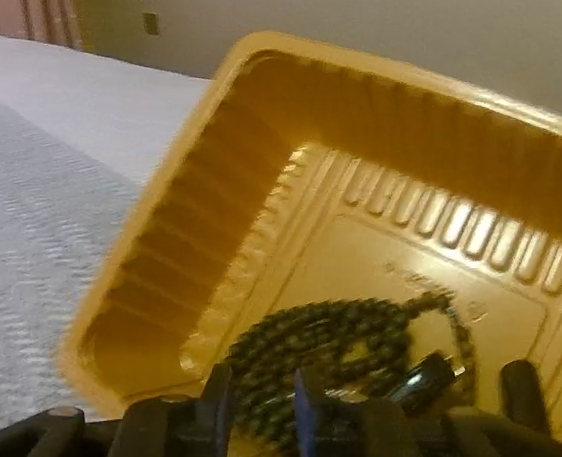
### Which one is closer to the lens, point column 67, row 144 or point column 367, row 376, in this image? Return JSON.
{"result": "point column 367, row 376"}

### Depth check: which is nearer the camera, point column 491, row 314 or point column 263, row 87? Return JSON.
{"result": "point column 491, row 314"}

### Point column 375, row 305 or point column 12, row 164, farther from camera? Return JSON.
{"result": "point column 12, row 164"}

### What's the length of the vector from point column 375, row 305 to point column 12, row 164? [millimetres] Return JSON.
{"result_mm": 397}

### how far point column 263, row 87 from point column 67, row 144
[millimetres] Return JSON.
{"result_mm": 293}

